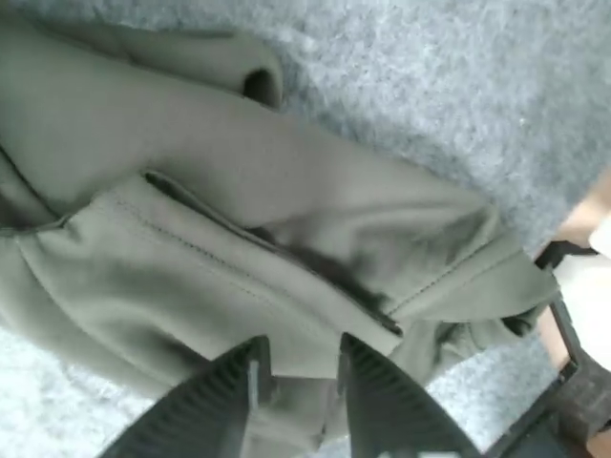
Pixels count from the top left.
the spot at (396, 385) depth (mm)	90
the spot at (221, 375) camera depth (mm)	96
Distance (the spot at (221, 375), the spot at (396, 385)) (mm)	38
